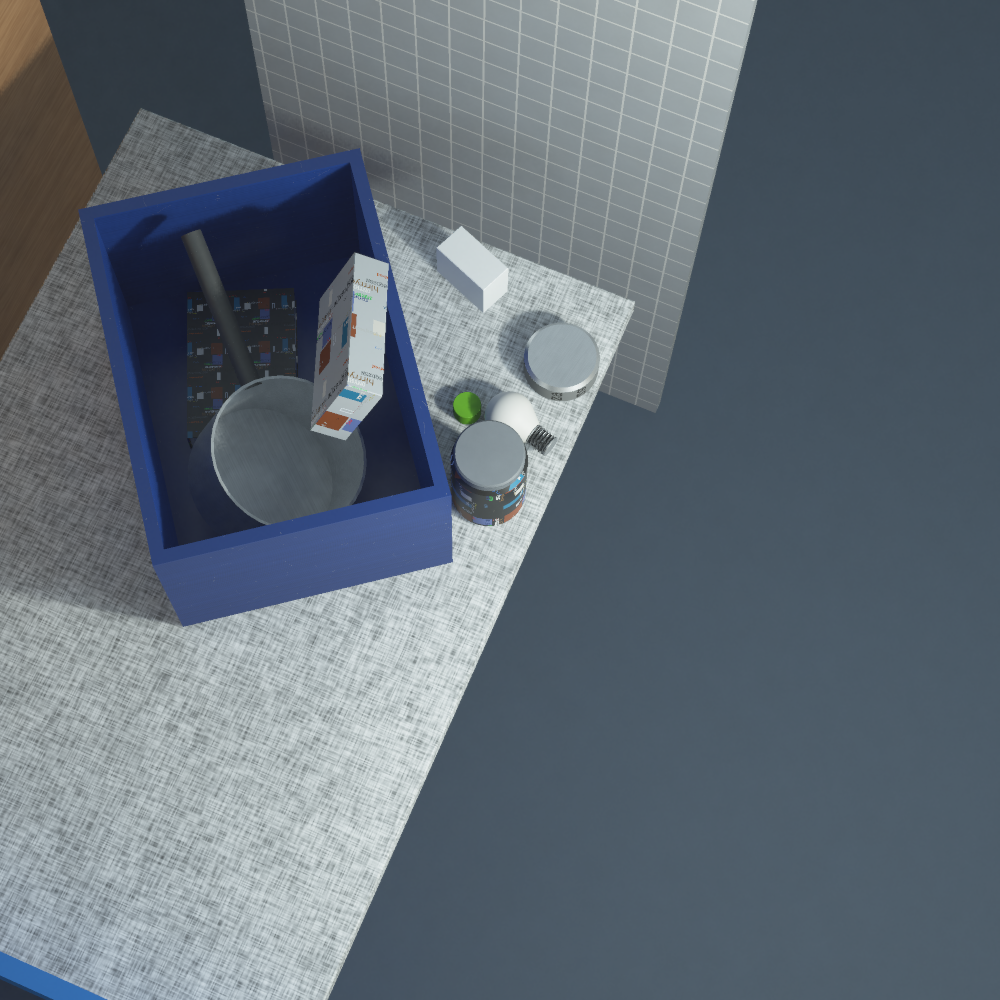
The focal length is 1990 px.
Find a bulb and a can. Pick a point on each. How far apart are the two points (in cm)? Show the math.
Bulb: at (520, 420), depth ≈ 217.9 cm
Can: at (561, 361), depth ≈ 221.8 cm
Difference in the image plane ≈ 8.2 cm
Depth difference = 221.8 − 217.9 = 3.9 cm
Distance = √(difference in the image plane² + depth difference²) = √(8.2² + 3.9²) = 9.1 cm
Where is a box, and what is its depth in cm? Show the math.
Position in the image: (350, 347)
Edges: (344, 439), (357, 253)
Span in the image = √((357 − 344)² + (439 − 253)²) = 186 px
Physical span ≈ 19.2 cm
Depth = focal length × physical span / span in the image = 1990 × 19.2 / 186 = 205.4 cm
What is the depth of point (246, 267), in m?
2.252
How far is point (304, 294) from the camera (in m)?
2.276
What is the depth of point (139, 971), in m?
2.026
